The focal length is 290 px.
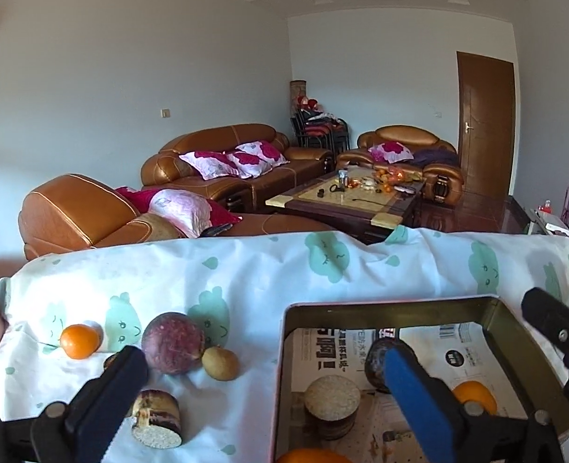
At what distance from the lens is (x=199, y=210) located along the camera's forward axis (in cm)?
131.0

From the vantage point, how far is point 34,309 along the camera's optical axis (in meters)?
0.229

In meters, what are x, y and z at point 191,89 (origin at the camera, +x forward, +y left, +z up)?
(2.737, 0.973, 1.571)

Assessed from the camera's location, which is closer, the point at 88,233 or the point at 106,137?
the point at 88,233

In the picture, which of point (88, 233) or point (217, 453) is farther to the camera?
point (88, 233)

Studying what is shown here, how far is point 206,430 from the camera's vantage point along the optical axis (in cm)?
15.0

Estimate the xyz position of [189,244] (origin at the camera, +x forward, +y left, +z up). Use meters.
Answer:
(0.276, 0.095, -0.012)

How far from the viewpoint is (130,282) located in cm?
24.8

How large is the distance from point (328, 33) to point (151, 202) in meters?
4.129

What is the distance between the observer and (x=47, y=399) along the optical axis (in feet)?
0.497

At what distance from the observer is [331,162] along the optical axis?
364.0 cm

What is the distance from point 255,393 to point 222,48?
3723 mm

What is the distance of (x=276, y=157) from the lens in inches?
122.32

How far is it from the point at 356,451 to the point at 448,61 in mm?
4629

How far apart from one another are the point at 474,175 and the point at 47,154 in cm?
504.6

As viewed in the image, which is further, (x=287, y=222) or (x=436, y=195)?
(x=436, y=195)

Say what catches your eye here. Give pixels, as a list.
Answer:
- tray [521,335]

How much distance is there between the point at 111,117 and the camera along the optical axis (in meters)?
2.040
